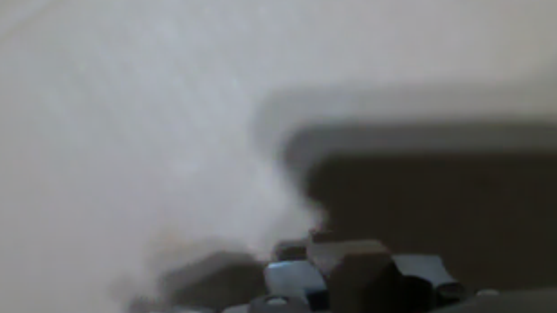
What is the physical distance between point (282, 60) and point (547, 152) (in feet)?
0.309

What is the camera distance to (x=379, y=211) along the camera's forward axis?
11.15 inches

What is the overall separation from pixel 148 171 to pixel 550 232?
137mm

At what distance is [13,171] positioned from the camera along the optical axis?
27.4 centimetres

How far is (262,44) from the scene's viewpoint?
0.275 m

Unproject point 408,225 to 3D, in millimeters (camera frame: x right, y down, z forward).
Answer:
(44, 23, 284)

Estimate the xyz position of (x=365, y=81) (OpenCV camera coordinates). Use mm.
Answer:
(29, -25, 278)

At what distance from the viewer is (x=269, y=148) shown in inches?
10.97

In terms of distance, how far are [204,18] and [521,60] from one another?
0.108 meters

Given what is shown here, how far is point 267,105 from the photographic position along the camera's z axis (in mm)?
277

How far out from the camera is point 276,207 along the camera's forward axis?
281 millimetres

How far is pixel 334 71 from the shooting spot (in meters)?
0.277

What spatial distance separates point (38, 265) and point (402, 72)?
14.0cm

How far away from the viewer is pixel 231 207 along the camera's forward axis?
0.280 meters

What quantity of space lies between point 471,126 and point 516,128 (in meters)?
0.015

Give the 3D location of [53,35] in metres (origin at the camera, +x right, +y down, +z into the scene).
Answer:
(-0.076, -0.041, 0.270)

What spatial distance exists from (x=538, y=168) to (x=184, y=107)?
0.397ft

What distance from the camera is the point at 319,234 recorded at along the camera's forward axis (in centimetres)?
28.3
